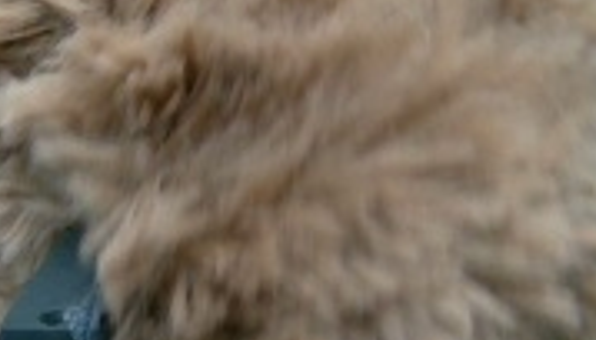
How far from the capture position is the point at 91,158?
3.20 inches

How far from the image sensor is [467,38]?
92 millimetres

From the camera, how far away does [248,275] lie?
0.250ft

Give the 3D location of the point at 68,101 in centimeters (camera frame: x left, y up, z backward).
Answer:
(2.7, 0.8, -8.3)

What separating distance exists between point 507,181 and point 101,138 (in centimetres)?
4.7

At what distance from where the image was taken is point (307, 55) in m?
0.086

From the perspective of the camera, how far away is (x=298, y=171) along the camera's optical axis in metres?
0.081

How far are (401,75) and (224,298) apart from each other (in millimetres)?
33

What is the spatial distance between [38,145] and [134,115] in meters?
0.012

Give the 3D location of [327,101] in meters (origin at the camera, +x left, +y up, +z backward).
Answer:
(-0.003, 0.008, -0.084)

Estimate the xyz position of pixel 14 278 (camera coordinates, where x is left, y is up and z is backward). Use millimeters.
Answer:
(36, -14, -90)

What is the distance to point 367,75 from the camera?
8.6 cm

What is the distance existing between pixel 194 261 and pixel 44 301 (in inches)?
0.64

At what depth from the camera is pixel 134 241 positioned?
78 mm

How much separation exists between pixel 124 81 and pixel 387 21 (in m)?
0.033

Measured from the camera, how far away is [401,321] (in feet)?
0.247

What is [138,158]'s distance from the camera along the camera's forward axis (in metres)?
0.082
